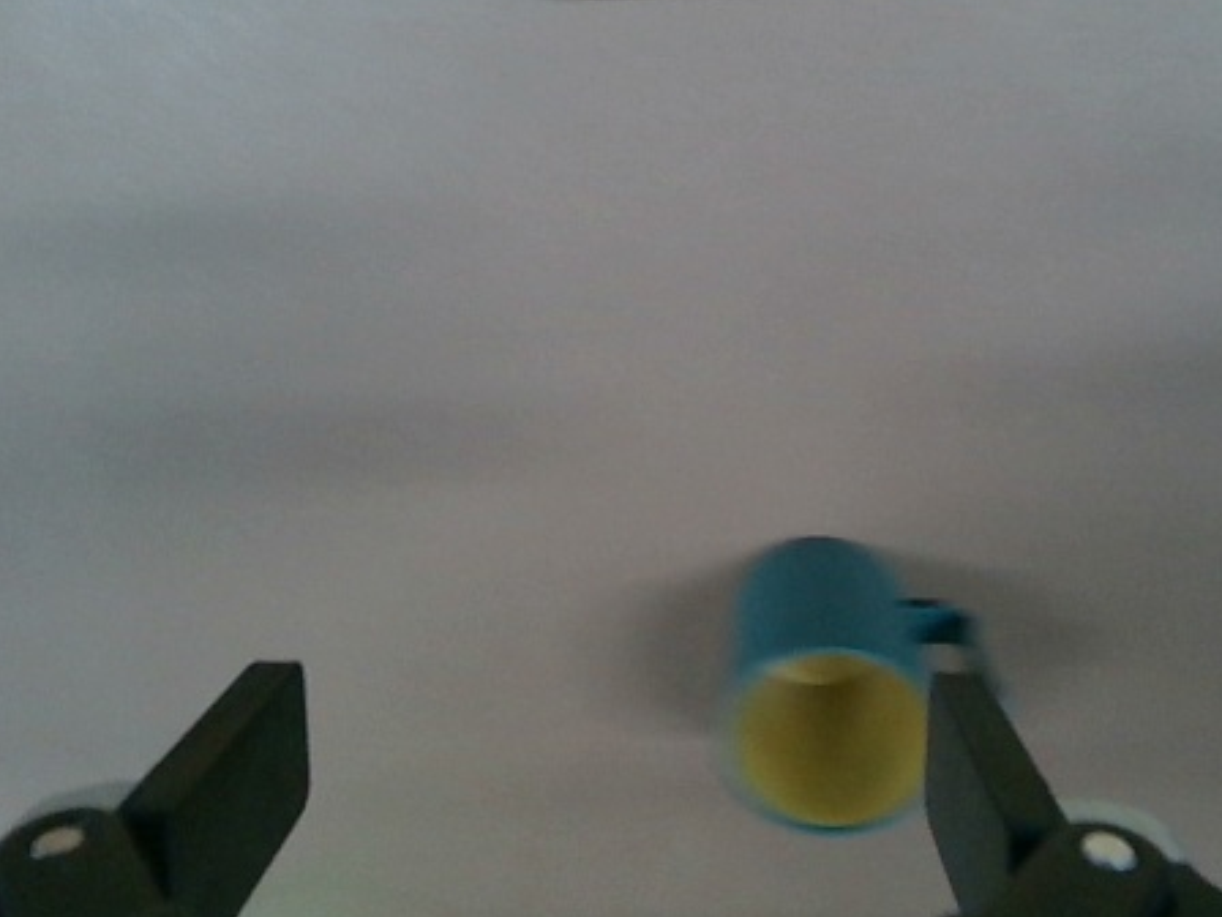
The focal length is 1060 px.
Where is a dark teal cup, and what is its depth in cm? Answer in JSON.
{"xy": [827, 678], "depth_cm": 48.1}
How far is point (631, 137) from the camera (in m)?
0.435
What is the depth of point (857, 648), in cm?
39.1
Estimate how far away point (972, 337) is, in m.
0.447
